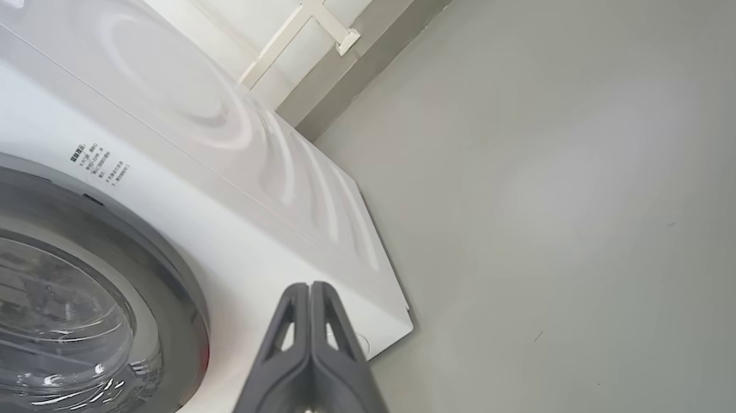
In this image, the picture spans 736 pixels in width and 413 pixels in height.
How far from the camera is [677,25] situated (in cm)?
66.8

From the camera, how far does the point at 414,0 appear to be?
1.16 m

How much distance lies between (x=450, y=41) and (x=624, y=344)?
81.2cm

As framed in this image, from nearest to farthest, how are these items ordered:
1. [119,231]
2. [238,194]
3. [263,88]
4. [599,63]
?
[119,231] < [238,194] < [599,63] < [263,88]

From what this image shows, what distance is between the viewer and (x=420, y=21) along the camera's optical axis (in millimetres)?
1190

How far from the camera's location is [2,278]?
1.396 feet

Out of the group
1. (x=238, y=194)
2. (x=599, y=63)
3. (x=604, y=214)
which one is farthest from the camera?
(x=599, y=63)

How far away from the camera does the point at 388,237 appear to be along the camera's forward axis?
812 mm

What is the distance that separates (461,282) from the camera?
0.65 m

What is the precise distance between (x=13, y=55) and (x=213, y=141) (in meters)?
0.22

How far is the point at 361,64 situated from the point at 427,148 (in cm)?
43.2

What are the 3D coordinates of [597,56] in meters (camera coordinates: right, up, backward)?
(0.345, 0.227, -0.738)

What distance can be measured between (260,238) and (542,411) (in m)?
0.36

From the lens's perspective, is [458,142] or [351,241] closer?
[351,241]

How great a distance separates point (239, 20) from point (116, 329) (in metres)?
1.00

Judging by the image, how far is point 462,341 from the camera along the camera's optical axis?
1.913 feet

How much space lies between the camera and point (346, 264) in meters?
0.57

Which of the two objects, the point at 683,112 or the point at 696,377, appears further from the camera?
the point at 683,112

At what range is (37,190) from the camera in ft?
1.11

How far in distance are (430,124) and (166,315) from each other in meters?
0.67

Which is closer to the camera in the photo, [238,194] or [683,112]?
[238,194]

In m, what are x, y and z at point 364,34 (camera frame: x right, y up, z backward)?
(-0.017, 0.474, -1.256)

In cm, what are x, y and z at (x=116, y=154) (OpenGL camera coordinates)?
(-23.2, 5.0, -36.6)
